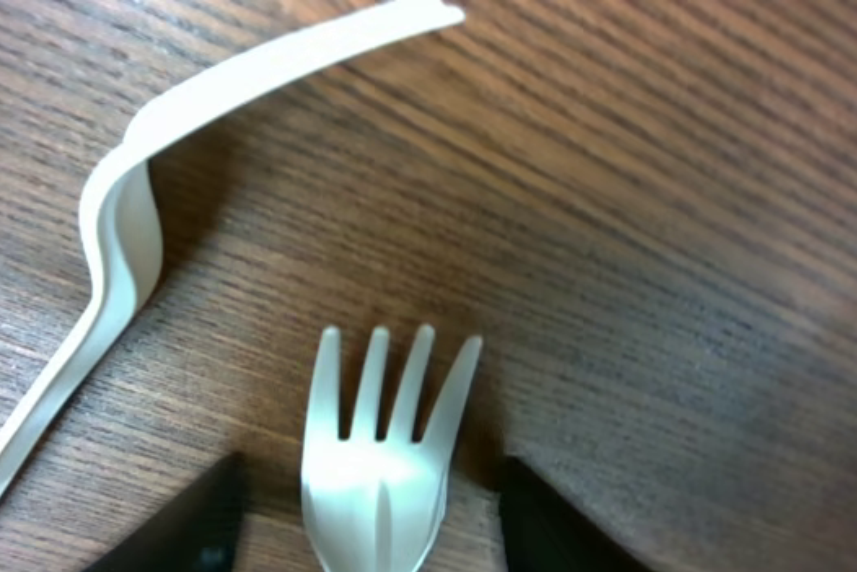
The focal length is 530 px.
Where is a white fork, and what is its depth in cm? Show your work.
Position in the image: (372, 479)
Edges: (305, 439), (447, 470)
Apparent size = √((447 - 305)² + (470 - 439)²) = 145 px
True size ≈ 2.6 cm
Distance from the camera = focal length × true size / apparent size = 530 × 2.6 / 145 = 9.5 cm
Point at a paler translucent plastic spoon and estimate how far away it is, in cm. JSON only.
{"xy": [119, 227], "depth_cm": 7.2}
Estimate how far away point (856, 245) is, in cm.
8.9
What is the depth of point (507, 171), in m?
0.082
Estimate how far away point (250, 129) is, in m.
0.079
